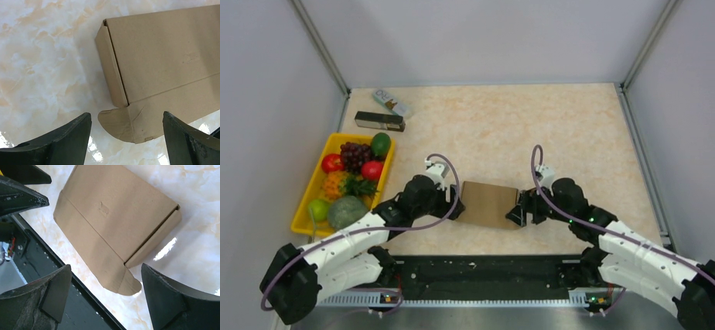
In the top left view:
- Do I correct left or right to get aligned with the box at pixel [171, 56]?
- right
